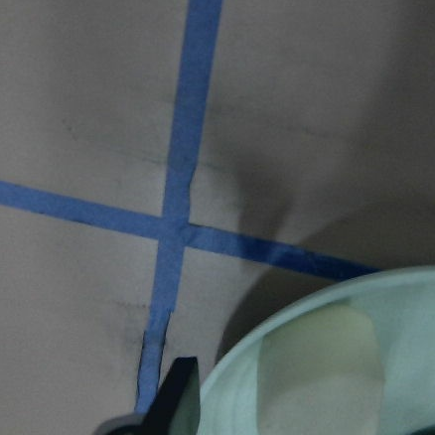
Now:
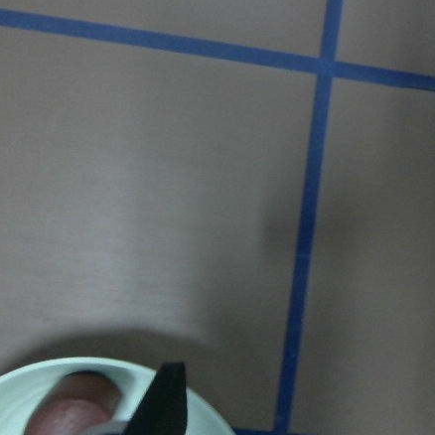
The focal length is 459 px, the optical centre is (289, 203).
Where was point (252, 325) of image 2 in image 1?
out of view
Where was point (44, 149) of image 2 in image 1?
out of view
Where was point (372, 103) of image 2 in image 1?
out of view
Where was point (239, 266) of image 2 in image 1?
out of view
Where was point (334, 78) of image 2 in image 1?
out of view
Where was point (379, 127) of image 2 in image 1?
out of view
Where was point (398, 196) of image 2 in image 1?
out of view
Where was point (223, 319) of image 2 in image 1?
out of view
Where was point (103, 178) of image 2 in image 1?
out of view
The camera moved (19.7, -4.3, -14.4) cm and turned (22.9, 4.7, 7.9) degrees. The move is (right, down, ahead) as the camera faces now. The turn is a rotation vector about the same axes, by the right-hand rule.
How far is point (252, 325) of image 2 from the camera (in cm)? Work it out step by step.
In image 1: out of view, so can't triangulate
Depth by eye ≈ 29.1 cm
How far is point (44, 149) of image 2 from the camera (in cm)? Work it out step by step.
In image 1: out of view, so can't triangulate
Depth by eye ≈ 27.6 cm
